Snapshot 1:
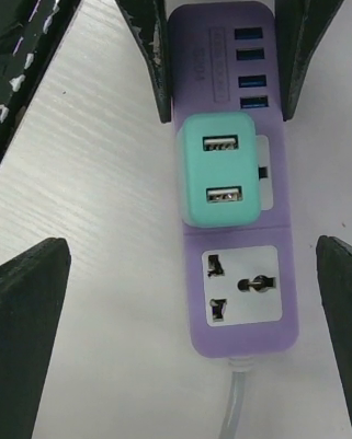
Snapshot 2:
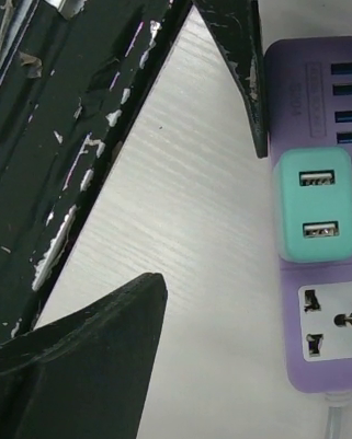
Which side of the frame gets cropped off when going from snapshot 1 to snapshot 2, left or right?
right

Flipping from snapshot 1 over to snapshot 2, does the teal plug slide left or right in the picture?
right

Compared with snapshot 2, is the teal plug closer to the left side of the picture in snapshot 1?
yes

